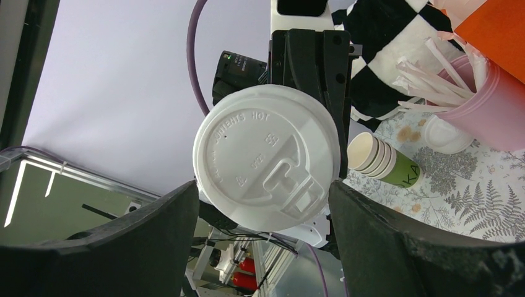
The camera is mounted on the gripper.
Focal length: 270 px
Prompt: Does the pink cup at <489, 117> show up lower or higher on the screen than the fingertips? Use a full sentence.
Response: In the photo, the pink cup at <489, 117> appears higher than the fingertips.

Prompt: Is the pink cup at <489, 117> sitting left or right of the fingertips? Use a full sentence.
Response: The side of the gripper that the pink cup at <489, 117> is on is the right.

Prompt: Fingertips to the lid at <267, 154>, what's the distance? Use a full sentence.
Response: The lid at <267, 154> lies roughly 18 mm from the fingertips.

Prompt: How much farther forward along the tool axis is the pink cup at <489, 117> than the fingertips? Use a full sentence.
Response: Depth-wise, along the approach, the pink cup at <489, 117> lies in front of the fingers by 223 mm.

